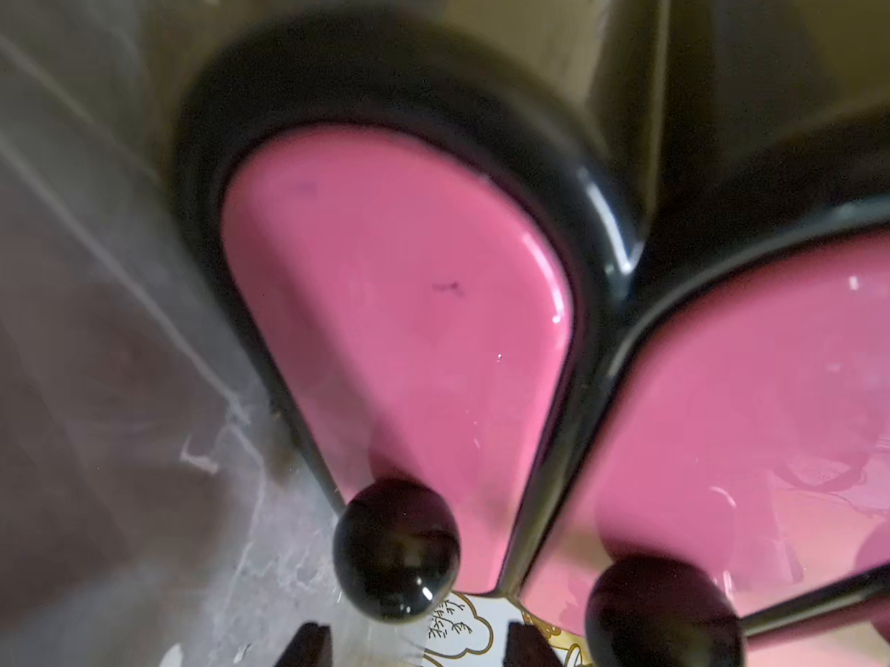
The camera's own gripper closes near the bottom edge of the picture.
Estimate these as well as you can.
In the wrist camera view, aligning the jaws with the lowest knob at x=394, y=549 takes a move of 0.004 m left and 0.010 m up.
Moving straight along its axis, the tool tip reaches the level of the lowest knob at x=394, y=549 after 0.015 m.
